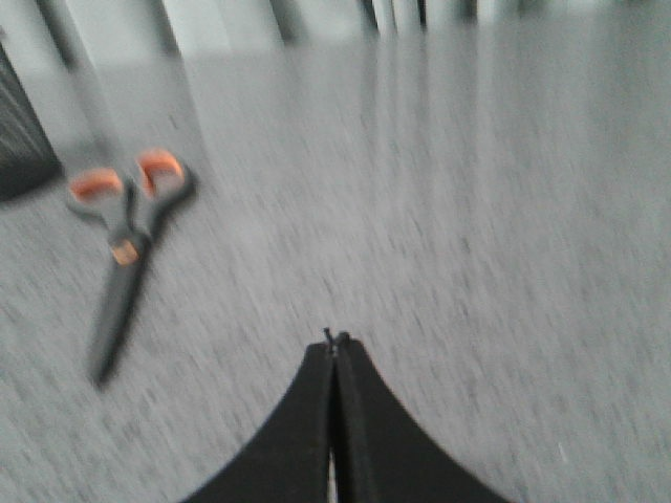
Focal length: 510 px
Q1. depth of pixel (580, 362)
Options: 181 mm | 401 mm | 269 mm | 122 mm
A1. 181 mm

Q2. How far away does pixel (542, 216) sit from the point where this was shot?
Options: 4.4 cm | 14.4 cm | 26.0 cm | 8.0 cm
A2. 26.0 cm

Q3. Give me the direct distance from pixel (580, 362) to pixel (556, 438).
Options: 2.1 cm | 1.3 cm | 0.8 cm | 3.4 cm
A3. 3.4 cm

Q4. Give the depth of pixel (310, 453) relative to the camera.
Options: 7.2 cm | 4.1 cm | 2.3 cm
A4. 7.2 cm

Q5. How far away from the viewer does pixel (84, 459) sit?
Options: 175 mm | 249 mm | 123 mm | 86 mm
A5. 175 mm

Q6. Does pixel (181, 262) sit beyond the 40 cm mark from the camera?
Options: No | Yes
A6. No

